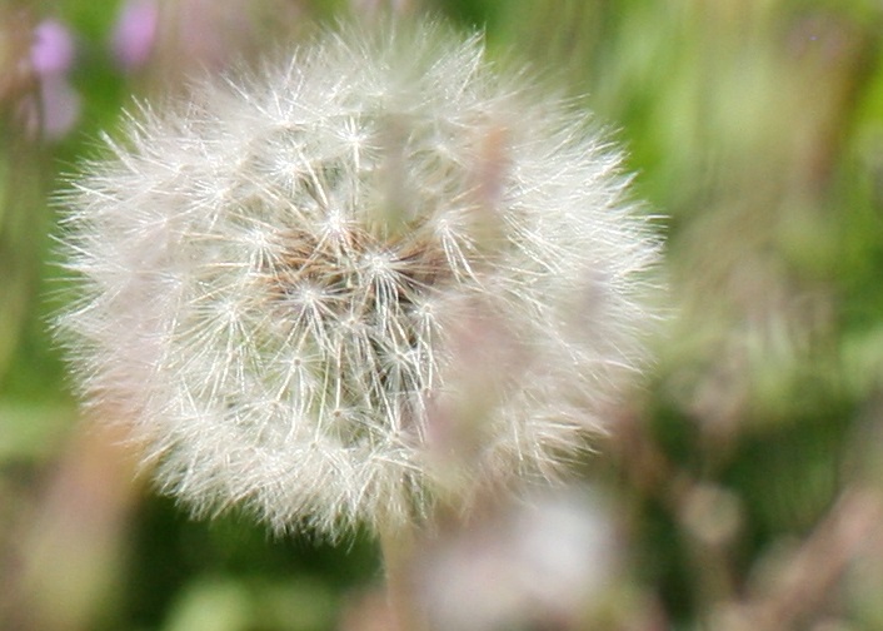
Q1. So how far away from us is the dandelion seed in this picture?
A1. From the lens, the dandelion seed is about 0.140m away.

Q2. How wide is the dandelion seed from the gripper's point of view?
A2. Measured across, the dandelion seed comes to 0.044m.

